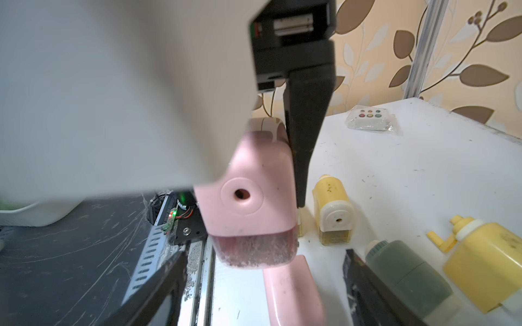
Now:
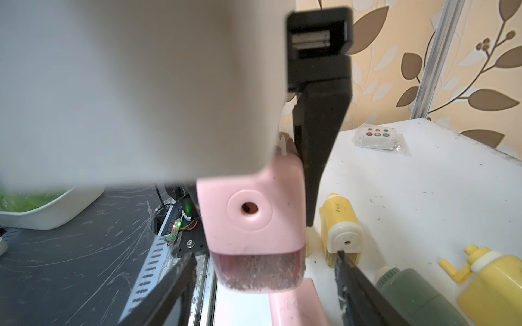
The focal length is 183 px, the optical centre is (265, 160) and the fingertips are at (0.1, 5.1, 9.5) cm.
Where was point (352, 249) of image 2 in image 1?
[343, 226]
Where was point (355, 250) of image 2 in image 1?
[346, 227]
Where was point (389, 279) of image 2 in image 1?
[377, 251]
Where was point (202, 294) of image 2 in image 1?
[200, 277]
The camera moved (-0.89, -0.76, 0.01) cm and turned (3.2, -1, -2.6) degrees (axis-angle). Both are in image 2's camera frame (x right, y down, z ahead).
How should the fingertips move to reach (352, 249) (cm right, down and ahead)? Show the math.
In image 1: (343, 226)
Lens distortion: small
Corrected for the turn = (343, 226) rotated by (-3.2, 1, 2.6) degrees = (345, 242)
Disparity in x = 345 - 352 = -7 px, too small to triangulate
Depth: about 25.6 cm
Right of the camera: about 12.1 cm
Down from the camera: about 11.6 cm
From the fingertips = (right, down, depth) - fingertips = (12.1, 11.6, 25.6) - (0.1, 5.1, 9.5) = (12.0, 6.5, 16.1) cm
Would the fingertips close on that exact spot? no
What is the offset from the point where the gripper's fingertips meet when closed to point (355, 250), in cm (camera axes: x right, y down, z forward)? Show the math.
In image 1: (346, 227)
Lens distortion: small
Corrected for the turn = (346, 227) rotated by (-3.2, 1, 2.6) degrees = (348, 243)
Disparity in x = 348 - 355 = -7 px, too small to triangulate
Depth: about 25.7 cm
Right of the camera: about 12.6 cm
Down from the camera: about 11.8 cm
From the fingertips = (right, down, depth) - fingertips = (12.6, 11.8, 25.7) - (0.1, 5.1, 9.5) = (12.5, 6.7, 16.2) cm
Would the fingertips close on that exact spot? no
